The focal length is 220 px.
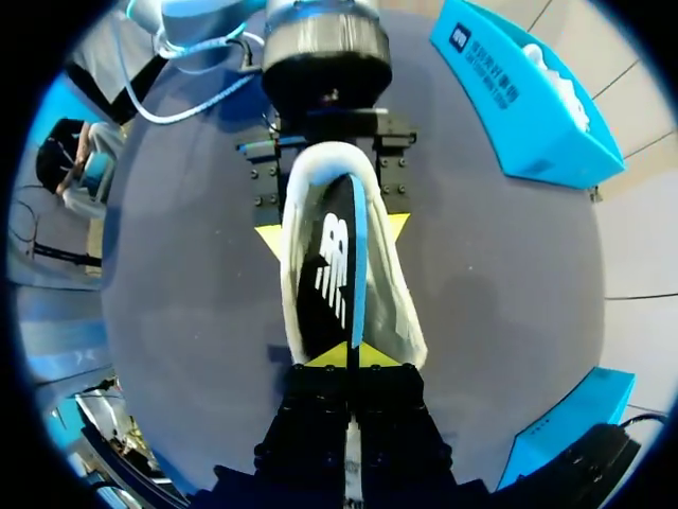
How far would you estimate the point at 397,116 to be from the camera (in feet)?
0.436

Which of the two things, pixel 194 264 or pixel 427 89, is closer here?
pixel 194 264

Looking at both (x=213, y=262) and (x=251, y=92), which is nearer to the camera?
(x=213, y=262)

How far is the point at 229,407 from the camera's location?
18.5cm

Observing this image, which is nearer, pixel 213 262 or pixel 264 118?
pixel 213 262

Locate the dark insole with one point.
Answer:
[327, 266]

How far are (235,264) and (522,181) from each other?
39.1cm

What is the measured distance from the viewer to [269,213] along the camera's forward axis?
0.490 ft

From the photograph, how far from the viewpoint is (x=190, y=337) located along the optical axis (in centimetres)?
19.1

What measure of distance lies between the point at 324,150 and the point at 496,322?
0.832 ft

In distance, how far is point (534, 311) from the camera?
226mm

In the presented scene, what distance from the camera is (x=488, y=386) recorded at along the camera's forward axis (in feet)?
0.692

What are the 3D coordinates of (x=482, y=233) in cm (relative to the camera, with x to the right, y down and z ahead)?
(15.0, -3.2, 23.0)

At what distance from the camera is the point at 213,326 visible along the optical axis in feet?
0.643

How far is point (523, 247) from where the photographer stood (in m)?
0.234

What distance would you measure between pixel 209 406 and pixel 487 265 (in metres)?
0.372

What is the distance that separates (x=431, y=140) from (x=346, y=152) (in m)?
0.190

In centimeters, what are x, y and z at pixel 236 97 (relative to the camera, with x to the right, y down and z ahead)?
(-17.3, -24.0, 22.8)
